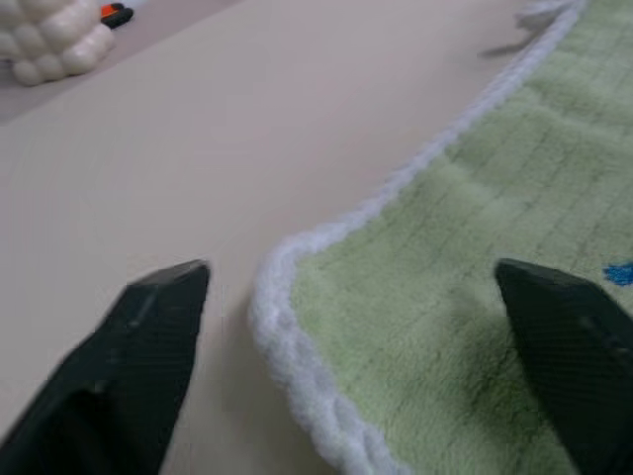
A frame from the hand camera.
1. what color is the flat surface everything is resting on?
pale beige, kind of off-white
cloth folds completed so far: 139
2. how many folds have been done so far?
139 folds
3. Which one's nearer, the spot at (x=621, y=132) or the towel @ (x=474, y=298)? Answer in JSON.
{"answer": "towel @ (x=474, y=298)"}
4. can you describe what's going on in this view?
a soft cloth with a contrasting stitched border lies on a plain, light surface, with the two dark gripper fingers reaching in from the bottom corners. in the upper left there's a bumpy, bubble-shaped object with a small dark and orange thing next to it. the picture is a bit blurry.
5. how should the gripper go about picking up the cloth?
pinch it gently by the near corner and lift slowly so it doesn't bunch up or slip.
